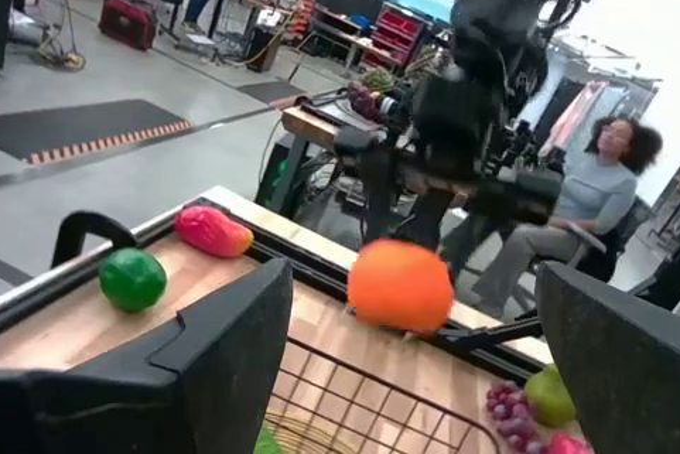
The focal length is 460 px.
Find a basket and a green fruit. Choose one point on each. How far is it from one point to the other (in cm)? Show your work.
Basket: at (340, 412), depth ≈ 54.6 cm
Green fruit: at (132, 272), depth ≈ 53.6 cm
Difference in the image plane ≈ 29.7 cm
Depth difference = 54.6 − 53.6 = 1.0 cm
Distance = √(difference in the image plane² + depth difference²) = √(29.7² + 1.0²) = 29.7 cm
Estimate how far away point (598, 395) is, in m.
0.082
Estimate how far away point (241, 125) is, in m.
3.874
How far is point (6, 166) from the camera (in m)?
2.096
